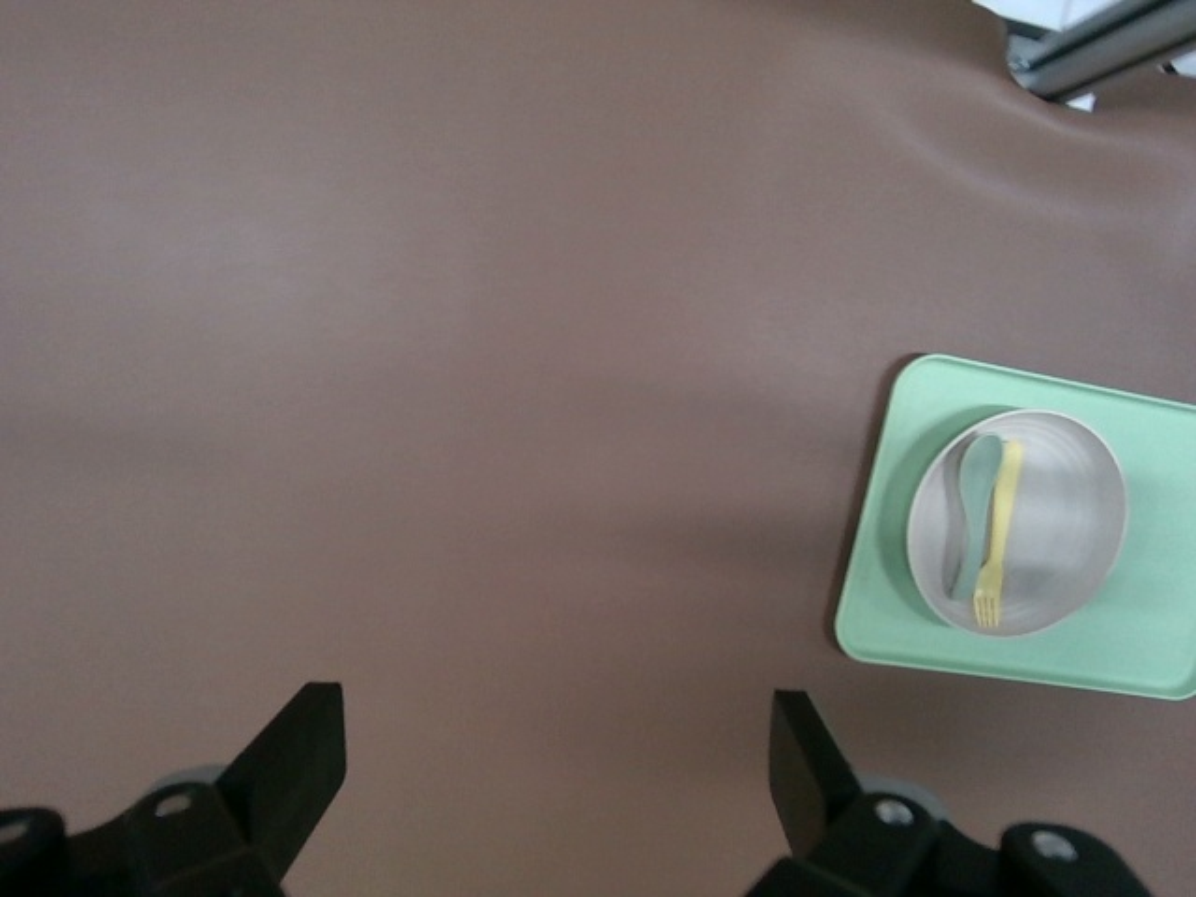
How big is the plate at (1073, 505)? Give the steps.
Physical size ≈ 19.3 cm
Edge pixels: (989, 634), (1045, 411)
Apparent size = √((1045 − 989)² + (634 − 411)²) = 230 px
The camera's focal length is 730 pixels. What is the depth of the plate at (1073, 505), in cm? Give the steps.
Distance from the camera = focal length × physical size / apparent size = 730 × 19.3 / 230 = 61.3 cm
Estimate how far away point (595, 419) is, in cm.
56.6
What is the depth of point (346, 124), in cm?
50.9
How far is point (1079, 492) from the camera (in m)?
0.612
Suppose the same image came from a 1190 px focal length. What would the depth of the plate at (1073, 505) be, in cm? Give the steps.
Distance from the camera = focal length × physical size / apparent size = 1190 × 19.3 / 230 = 99.9 cm
